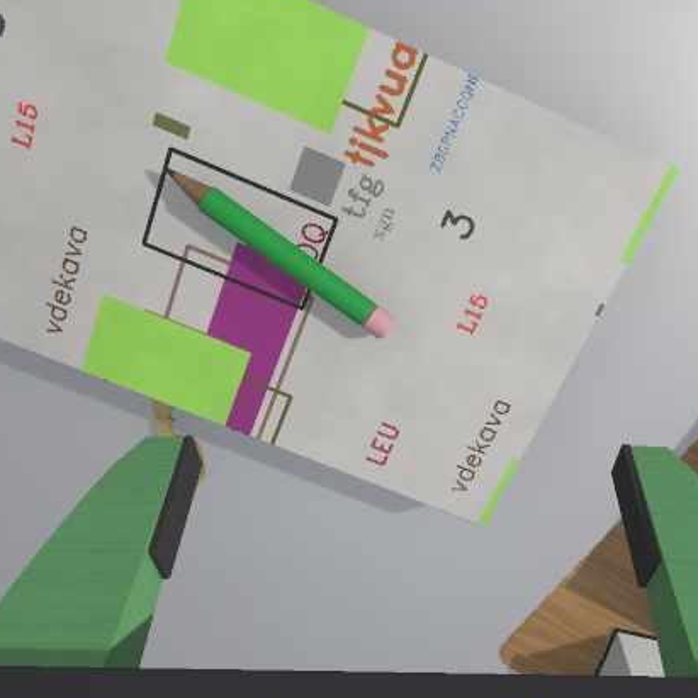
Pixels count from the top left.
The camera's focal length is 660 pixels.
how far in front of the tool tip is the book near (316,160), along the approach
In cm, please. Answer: 12.7 cm
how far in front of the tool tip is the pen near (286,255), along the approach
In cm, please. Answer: 10.6 cm
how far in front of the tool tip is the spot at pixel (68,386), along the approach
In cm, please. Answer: 11.4 cm
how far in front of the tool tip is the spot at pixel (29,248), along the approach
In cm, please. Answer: 11.7 cm
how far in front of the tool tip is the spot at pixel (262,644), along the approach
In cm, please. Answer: 5.5 cm
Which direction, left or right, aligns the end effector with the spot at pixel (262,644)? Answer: left
